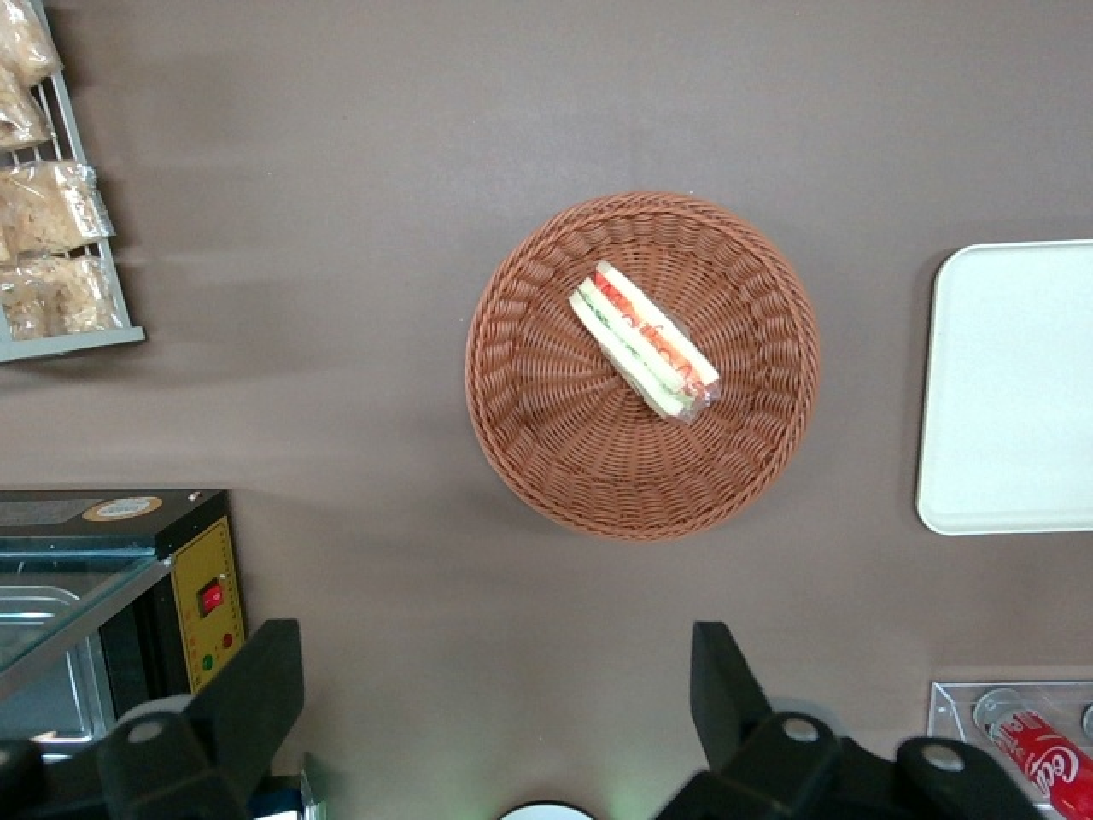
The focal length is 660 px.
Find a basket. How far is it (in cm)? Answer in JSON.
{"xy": [531, 412], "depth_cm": 60.3}
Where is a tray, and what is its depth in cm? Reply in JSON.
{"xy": [1010, 385], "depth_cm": 59.3}
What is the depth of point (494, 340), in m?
0.56
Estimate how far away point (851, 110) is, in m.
0.55
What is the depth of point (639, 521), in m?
0.59
